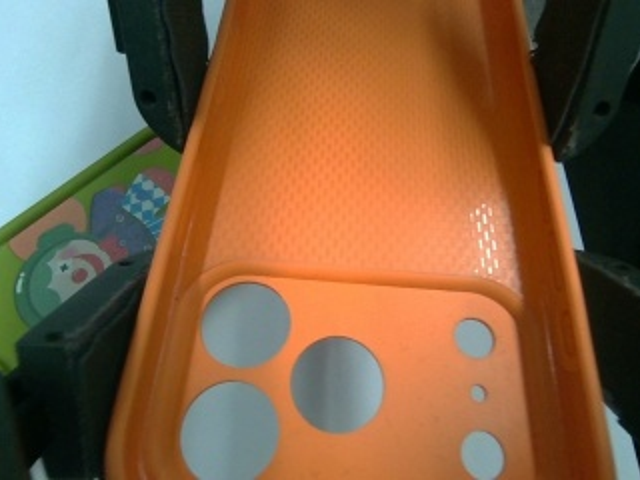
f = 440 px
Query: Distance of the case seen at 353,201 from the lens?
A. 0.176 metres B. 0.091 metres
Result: B. 0.091 metres
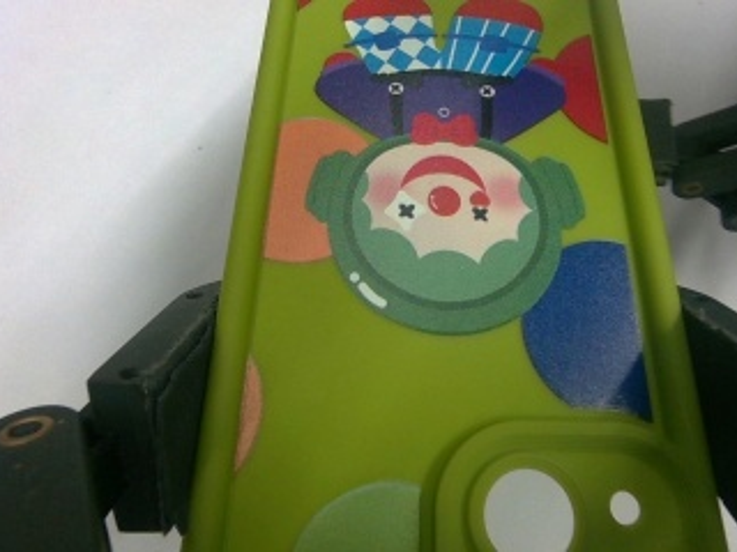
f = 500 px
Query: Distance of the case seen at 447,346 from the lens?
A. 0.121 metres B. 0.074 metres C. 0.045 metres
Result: B. 0.074 metres
